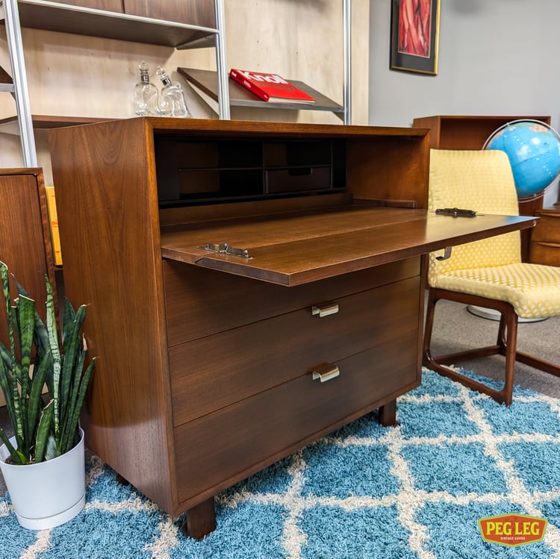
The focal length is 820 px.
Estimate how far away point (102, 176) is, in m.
1.885
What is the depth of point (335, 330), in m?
2.208
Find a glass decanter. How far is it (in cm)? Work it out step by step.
Pixel: (145, 93)
Edges: (143, 60), (146, 114)
Size in the image = √((146 - 143)² + (114 - 60)²) = 54 px
Physical size ≈ 18.0 cm
Depth = focal length · physical size / size in the image = 820 · 18.0 / 54 = 273.3 cm
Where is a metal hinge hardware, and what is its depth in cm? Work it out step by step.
Pixel: (226, 249)
Edges: (196, 247), (252, 257)
Size in the image = √((252 - 196)² + (257 - 247)²) = 57 px
Physical size ≈ 11.8 cm
Depth = focal length · physical size / size in the image = 820 · 11.8 / 57 = 169.8 cm
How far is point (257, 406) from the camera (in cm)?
204.1
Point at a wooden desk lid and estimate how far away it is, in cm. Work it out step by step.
Pixel: (325, 242)
Edges: (164, 254), (534, 221)
Size in the image = √((534 - 164)² + (254 - 221)²) = 371 px
Physical size ≈ 84.7 cm
Depth = focal length · physical size / size in the image = 820 · 84.7 / 371 = 187.2 cm
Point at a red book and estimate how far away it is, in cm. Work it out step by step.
Pixel: (270, 86)
Edges: (229, 72), (314, 101)
Size in the image = √((314 - 229)² + (101 - 72)²) = 90 px
Physical size ≈ 32.7 cm
Depth = focal length · physical size / size in the image = 820 · 32.7 / 90 = 297.9 cm
